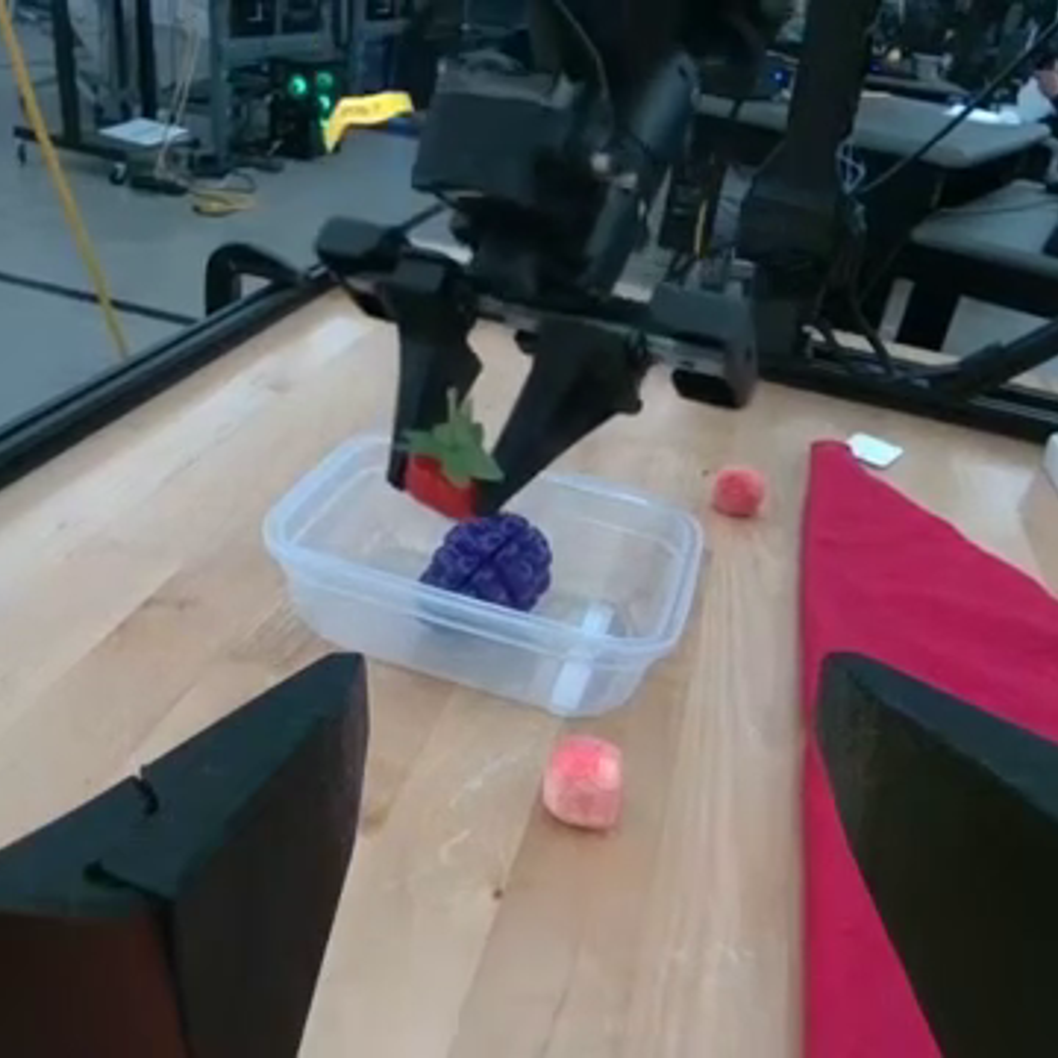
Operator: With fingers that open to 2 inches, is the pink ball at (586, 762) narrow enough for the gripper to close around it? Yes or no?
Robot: yes
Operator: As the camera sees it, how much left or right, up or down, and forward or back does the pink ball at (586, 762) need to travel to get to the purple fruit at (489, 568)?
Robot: left: 1.4 inches; up: 2.5 inches; forward: 2.8 inches
